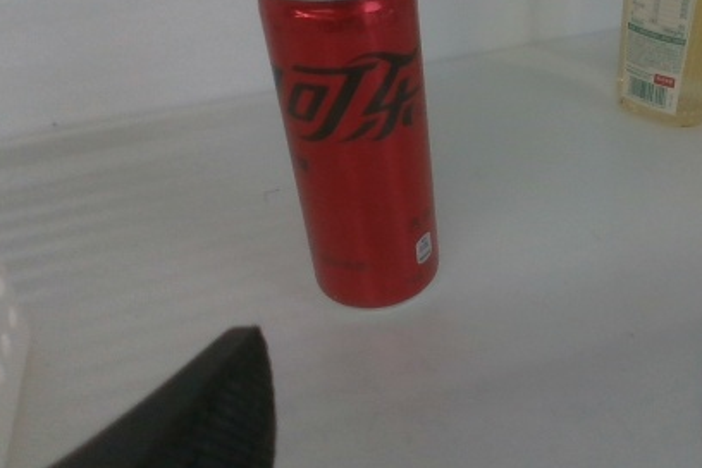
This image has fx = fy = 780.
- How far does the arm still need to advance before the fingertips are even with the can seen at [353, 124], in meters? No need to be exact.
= 0.17
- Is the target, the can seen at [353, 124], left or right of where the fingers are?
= left
